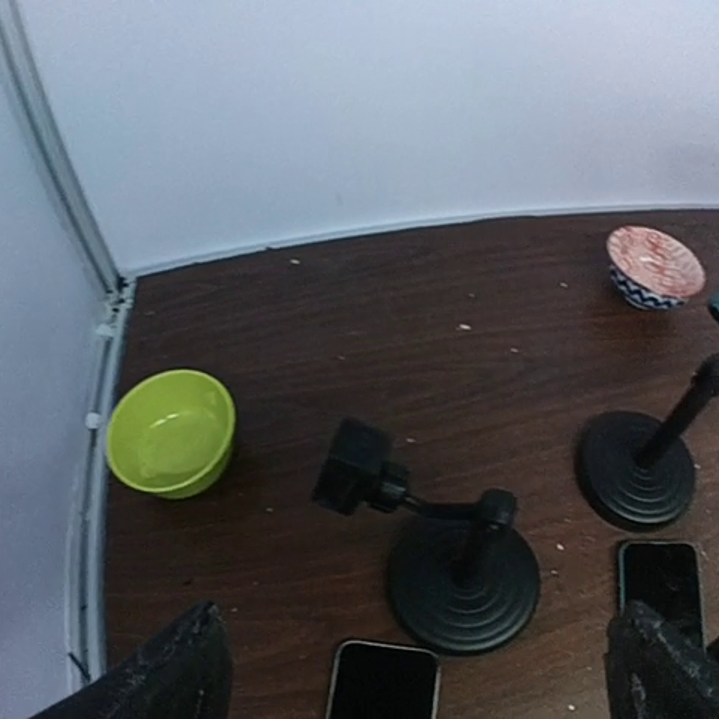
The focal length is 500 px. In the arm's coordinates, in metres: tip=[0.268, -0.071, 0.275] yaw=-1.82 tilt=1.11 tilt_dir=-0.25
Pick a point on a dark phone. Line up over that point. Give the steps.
Dark phone: at (658, 569)
Where the gripper would land: (412, 697)
Gap right in the picture ≈ 0.193 m
Gap up in the picture ≈ 0.085 m
Picture right, in the arm's axes = (cos(yaw), sin(yaw)) = (cos(-1.82), sin(-1.82)) = (-0.247, -0.969)
Picture up, in the arm's axes = (-sin(yaw), cos(yaw)) = (0.969, -0.247)
Move = gap right × picture right + gap up × picture up = 0.193 × (-0.247, -0.969) + 0.085 × (0.969, -0.247) = (0.035, -0.208) m
Goal = tip + move = (0.268, -0.071) + (0.035, -0.208) = (0.303, -0.279) m
Distance to move = √(0.035² + (-0.208)²) = 0.211 m
Lined up to begin with (within 0.02 m)? 0.211 ≥ 0.02, so no
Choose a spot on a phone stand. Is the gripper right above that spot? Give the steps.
Phone stand: at (634, 463)
Where the gripper would land: (412, 697)
Gap right in the picture ≈ 0.184 m
Gap up in the picture ≈ 0.177 m
Picture right, in the arm's axes = (cos(yaw), sin(yaw)) = (cos(-1.82), sin(-1.82)) = (-0.247, -0.969)
Picture up, in the arm's axes = (-sin(yaw), cos(yaw)) = (0.969, -0.247)
Move = gap right × picture right + gap up × picture up = 0.184 × (-0.247, -0.969) + 0.177 × (0.969, -0.247) = (0.126, -0.222) m
Goal = tip + move = (0.268, -0.071) + (0.126, -0.222) = (0.394, -0.293) m
Distance to move = √(0.126² + (-0.222)²) = 0.255 m
Lined up (within 0.02 m)? 0.255 ≥ 0.02, so no
